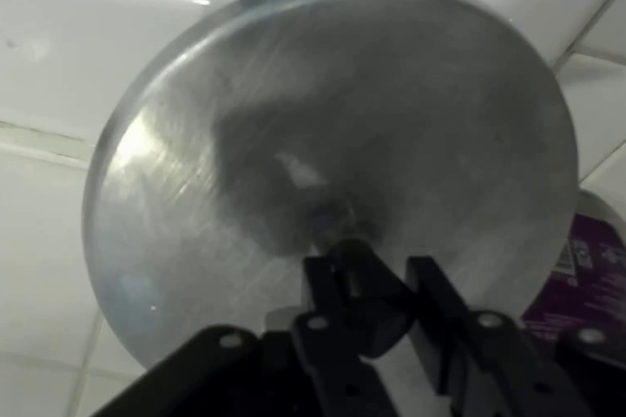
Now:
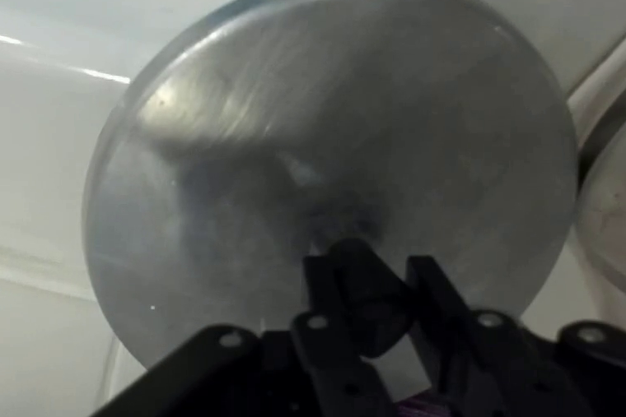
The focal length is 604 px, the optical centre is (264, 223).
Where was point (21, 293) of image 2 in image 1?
hidden
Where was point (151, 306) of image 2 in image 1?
moved
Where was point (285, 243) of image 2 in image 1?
moved
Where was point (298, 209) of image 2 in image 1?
moved
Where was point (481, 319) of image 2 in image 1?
on the gripper
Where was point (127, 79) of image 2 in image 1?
hidden
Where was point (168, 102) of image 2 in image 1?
moved
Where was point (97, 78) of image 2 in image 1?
hidden
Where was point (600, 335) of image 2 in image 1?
on the gripper
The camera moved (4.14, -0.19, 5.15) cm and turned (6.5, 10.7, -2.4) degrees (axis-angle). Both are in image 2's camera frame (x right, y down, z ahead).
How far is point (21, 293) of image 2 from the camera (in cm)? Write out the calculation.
Match in image 1: hidden, so can't triangulate
Estimated depth ~ 28.4 cm
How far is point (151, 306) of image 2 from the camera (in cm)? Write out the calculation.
Match in image 1: it moved, so can't triangulate
Estimated depth ~ 18.8 cm
